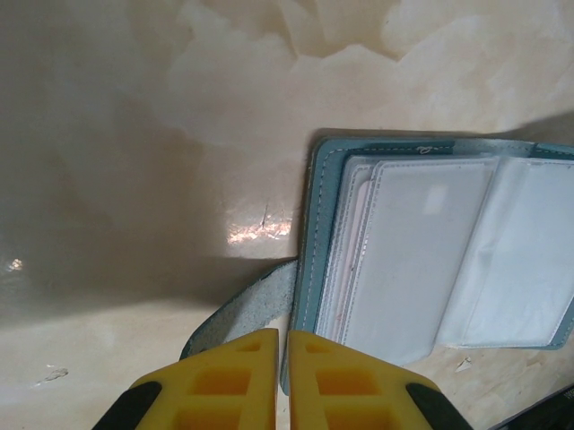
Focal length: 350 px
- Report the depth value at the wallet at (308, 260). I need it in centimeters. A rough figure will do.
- 12 centimeters
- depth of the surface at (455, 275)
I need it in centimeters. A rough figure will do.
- 15 centimeters
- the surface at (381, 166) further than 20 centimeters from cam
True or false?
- false
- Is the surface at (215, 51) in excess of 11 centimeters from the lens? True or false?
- false
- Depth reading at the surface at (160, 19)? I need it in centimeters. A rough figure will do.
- 7 centimeters
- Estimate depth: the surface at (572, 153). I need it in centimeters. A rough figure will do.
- 14 centimeters
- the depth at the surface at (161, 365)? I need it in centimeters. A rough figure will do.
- 11 centimeters
